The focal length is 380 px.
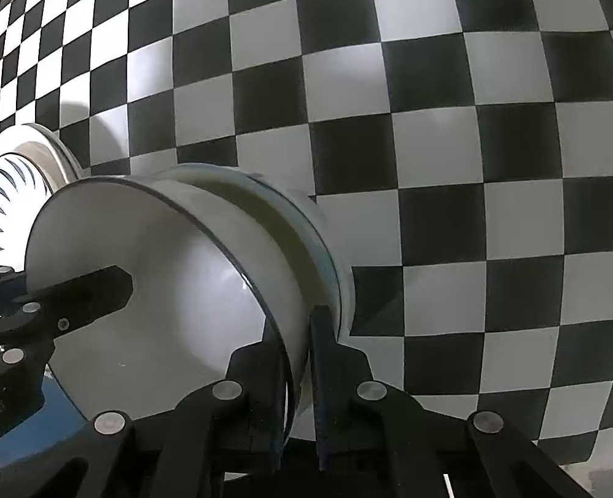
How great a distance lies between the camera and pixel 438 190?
0.591ft

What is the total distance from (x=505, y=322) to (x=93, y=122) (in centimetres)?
30.9

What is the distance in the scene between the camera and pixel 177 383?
173mm

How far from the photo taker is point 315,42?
0.185m

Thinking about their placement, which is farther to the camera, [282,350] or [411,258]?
[411,258]

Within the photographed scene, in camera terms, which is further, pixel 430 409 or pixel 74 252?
pixel 430 409

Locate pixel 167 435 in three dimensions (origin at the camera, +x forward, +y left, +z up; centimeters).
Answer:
(6.4, 2.7, -3.7)

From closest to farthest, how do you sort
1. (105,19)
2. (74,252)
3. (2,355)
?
(2,355) → (74,252) → (105,19)

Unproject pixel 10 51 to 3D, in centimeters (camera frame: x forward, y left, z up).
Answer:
(27.9, 32.8, 21.0)

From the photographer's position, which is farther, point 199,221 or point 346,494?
point 346,494

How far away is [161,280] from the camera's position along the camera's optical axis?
0.162m

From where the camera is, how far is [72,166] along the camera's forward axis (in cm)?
21.3

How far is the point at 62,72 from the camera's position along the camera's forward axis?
0.252 meters

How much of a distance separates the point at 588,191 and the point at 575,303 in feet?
0.195

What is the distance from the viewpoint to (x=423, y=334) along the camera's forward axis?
0.641ft

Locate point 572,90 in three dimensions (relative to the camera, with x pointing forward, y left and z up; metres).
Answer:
(0.146, -0.138, 0.077)

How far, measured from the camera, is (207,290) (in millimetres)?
163

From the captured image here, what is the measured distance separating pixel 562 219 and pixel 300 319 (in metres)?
0.145

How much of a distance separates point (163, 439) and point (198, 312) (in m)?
0.100

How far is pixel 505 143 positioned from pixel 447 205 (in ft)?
0.144

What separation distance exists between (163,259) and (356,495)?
21.1 centimetres

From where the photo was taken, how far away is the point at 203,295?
0.539 ft

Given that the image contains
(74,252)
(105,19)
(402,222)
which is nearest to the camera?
(74,252)
